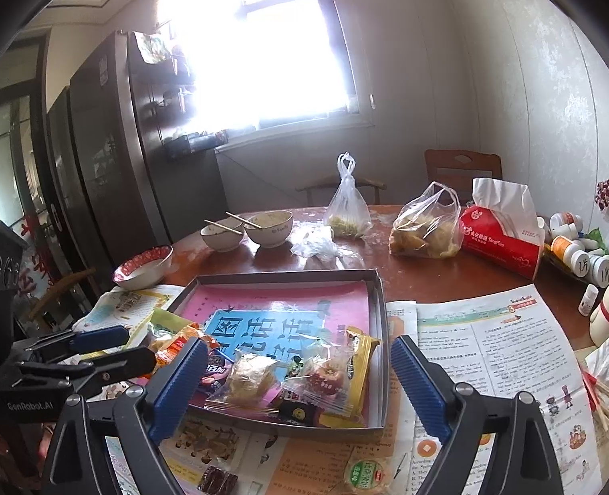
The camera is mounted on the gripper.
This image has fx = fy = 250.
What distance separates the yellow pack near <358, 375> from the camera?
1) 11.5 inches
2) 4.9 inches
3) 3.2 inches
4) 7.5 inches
4

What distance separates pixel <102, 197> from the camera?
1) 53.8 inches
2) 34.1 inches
2

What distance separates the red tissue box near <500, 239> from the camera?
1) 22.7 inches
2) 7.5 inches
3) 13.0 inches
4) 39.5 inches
3

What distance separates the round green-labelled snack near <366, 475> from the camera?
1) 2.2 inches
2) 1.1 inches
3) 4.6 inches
3

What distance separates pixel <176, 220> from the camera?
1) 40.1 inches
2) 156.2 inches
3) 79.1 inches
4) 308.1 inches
1

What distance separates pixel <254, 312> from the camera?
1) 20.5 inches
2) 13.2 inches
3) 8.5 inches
2

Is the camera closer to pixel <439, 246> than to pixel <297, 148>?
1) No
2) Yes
2

